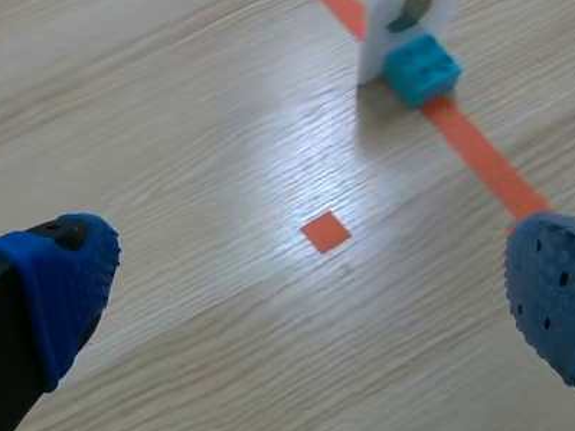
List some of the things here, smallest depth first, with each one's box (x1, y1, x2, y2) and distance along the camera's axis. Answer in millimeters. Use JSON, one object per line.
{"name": "orange tape square", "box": [301, 210, 350, 254], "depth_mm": 307}
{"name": "teal toy block", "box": [383, 35, 463, 108], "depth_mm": 327}

